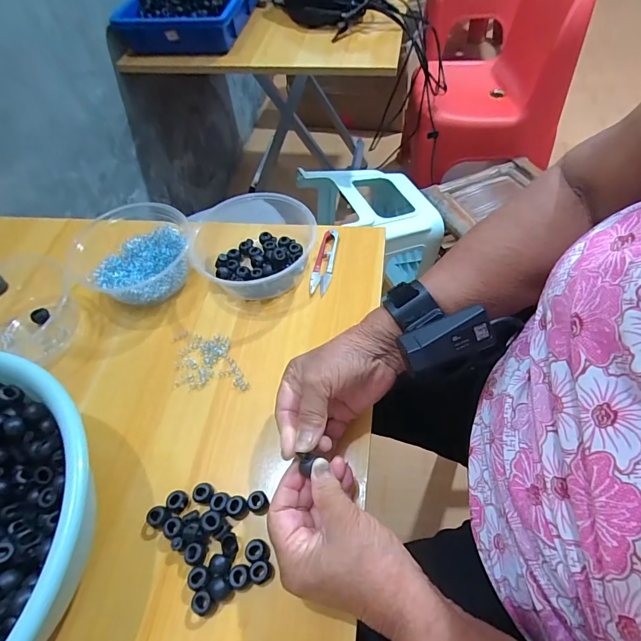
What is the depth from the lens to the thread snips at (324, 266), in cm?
48.6
